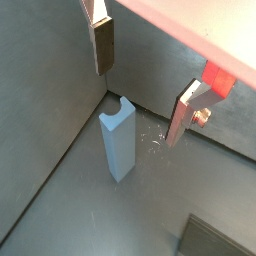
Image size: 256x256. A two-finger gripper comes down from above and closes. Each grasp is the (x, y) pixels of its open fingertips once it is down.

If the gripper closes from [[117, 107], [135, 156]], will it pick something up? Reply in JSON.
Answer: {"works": true}

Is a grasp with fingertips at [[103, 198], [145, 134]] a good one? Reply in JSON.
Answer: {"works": false, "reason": "slips"}

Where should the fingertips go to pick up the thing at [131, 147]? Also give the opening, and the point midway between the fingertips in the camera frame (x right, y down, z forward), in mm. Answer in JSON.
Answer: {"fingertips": [[93, 162], [143, 111]], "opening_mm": 87, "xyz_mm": [-6, 6, 204]}

